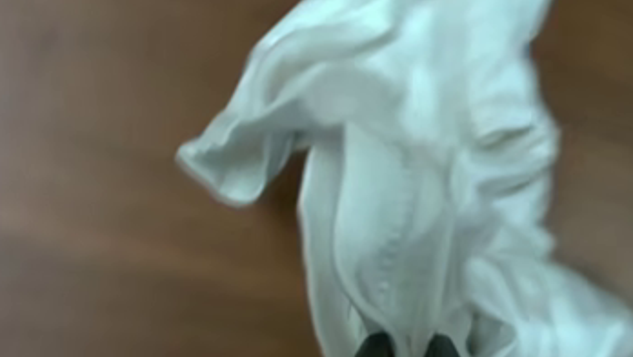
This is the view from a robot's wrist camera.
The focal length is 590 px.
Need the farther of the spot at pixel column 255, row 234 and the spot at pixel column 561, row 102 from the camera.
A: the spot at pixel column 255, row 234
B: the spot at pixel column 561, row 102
B
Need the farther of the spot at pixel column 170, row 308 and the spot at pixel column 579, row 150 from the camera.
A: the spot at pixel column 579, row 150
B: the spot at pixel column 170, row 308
A
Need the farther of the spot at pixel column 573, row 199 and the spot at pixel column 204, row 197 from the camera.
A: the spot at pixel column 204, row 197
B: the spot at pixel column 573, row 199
B
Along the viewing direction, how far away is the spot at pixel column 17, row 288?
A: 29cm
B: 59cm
A
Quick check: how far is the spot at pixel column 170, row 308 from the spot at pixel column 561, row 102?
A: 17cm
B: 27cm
B
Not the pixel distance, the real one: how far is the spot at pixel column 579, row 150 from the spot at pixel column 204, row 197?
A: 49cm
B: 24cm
B
